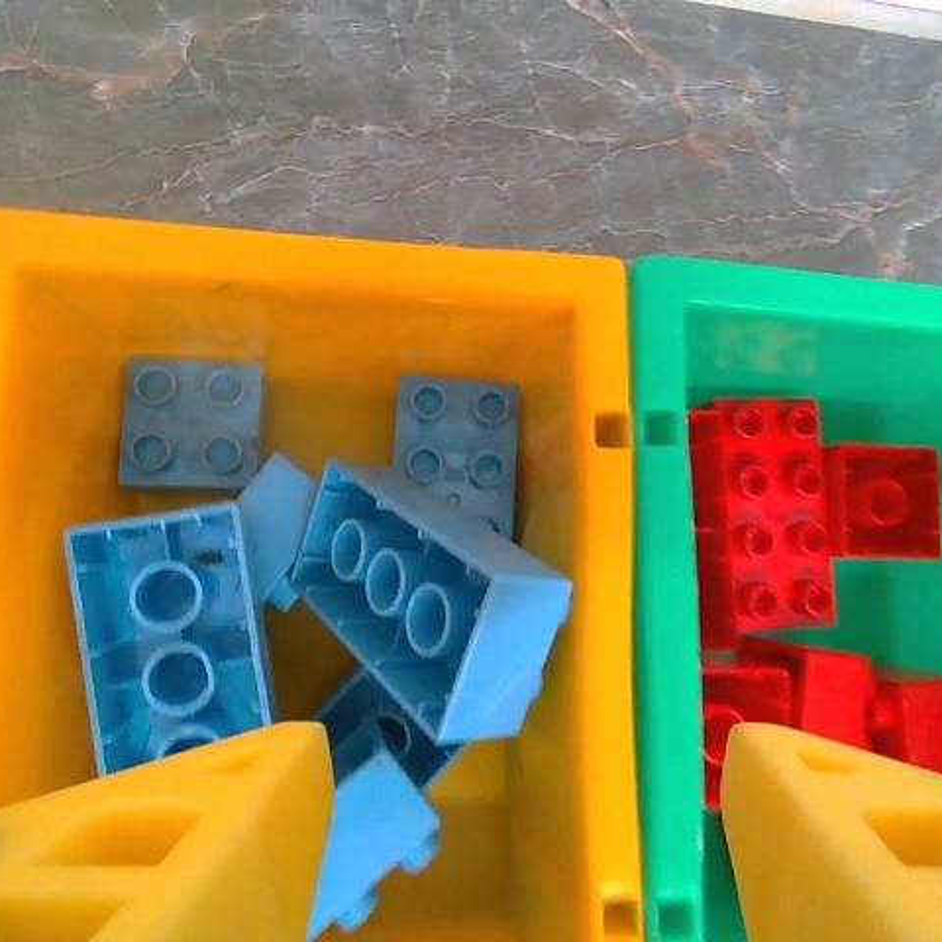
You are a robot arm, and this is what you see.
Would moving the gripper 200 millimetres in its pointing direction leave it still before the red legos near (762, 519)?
nope

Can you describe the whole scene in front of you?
Two plastic bins, one yellow-orange and one green, sit side by side by a grey surface with pale and brownish veins. The yellow-orange bin holds blue toy bricks and the green bin holds red ones. Two yellow gripper fingers reach in from the bottom of the view.

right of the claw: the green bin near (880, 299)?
yep

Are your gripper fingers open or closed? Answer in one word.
Open

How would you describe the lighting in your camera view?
Bright and fairly even

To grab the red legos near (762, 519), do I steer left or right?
right

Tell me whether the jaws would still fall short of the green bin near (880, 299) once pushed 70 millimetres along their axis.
yep

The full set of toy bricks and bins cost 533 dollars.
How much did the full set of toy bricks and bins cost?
The full set cost 533 dollars.

